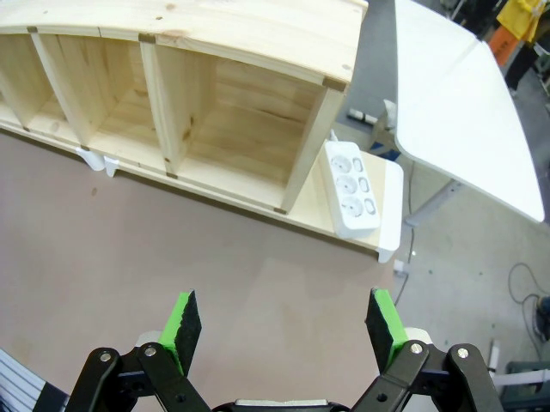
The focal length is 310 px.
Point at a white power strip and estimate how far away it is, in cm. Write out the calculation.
Pixel: (352, 202)
Endpoints: (326, 193), (370, 183)
Size in the image = √((370 - 326)² + (193 - 183)²) = 45 px
Actual size ≈ 8.0 cm
Distance from the camera = focal length · actual size / size in the image = 310 · 8.0 / 45 = 55.1 cm
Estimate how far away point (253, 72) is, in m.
0.495
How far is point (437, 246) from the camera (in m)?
1.723
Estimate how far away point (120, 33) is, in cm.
25.9
